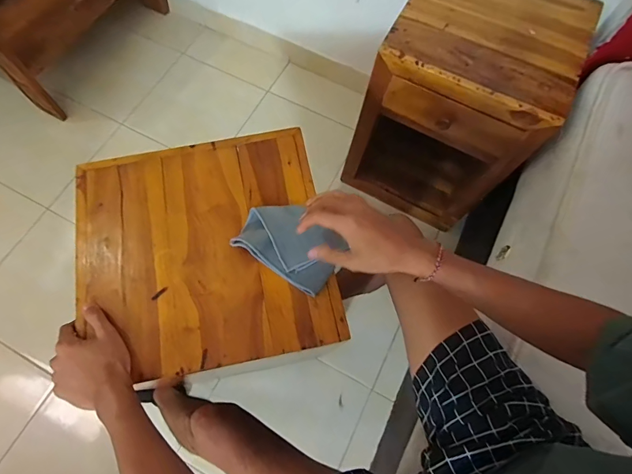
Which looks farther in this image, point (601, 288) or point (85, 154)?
point (85, 154)

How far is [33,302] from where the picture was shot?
3.724 feet

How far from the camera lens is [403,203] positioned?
1.249 meters

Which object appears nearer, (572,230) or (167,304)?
(167,304)

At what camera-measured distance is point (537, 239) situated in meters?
0.701

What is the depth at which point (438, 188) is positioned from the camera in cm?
127.2

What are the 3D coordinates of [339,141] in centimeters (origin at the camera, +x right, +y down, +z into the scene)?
(8.9, -37.5, 144.8)

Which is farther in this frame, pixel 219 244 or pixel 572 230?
pixel 572 230

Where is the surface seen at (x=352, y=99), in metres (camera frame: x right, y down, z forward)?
(0.131, -0.511, 1.373)

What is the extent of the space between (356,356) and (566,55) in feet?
2.958

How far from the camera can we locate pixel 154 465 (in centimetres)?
34.0

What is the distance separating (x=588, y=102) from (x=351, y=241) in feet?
2.332

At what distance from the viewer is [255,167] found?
0.591 m

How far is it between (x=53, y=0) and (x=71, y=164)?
51.5 centimetres

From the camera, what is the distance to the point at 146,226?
21.52 inches

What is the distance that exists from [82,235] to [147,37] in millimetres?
1394

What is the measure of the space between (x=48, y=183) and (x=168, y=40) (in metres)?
0.817

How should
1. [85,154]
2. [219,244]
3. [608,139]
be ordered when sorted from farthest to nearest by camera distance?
1. [85,154]
2. [608,139]
3. [219,244]

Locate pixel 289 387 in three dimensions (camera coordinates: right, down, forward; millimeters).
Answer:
(-81, 435, 1032)

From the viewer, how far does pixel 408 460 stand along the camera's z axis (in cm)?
65.6

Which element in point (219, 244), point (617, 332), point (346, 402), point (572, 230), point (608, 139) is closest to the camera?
point (617, 332)

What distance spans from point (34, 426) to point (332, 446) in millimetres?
869

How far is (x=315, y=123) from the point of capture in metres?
1.453
